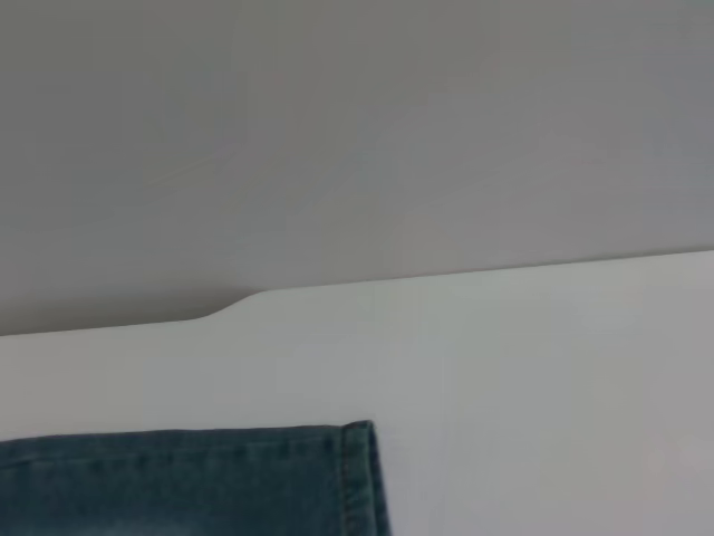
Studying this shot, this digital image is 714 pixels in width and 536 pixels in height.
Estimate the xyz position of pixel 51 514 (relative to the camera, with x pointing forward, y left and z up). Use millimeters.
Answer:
(414, 190, -148)

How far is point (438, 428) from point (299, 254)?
0.533ft

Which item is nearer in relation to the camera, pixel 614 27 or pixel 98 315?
pixel 614 27

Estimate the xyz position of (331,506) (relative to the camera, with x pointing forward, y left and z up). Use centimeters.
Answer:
(38.7, 1.9, -13.5)

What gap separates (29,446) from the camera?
453mm

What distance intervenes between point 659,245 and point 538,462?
191 mm

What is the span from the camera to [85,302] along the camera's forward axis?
0.54 meters

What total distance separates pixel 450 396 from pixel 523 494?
3.03 inches

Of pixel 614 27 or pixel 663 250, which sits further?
pixel 663 250

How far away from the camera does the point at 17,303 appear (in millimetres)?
544

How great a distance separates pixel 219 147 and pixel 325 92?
80 mm

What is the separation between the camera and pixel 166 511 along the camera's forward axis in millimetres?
403

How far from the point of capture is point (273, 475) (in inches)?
16.08

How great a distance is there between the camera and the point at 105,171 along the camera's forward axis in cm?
43.4

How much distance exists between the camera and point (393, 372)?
453 mm

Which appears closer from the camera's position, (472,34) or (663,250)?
(472,34)

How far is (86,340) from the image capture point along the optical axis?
52.2cm

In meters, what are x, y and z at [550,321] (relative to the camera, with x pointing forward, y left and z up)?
(0.464, -0.127, -0.035)

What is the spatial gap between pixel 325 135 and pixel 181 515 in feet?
0.79

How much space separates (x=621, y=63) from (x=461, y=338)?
0.662 feet

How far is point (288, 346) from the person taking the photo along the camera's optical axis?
48.5 centimetres
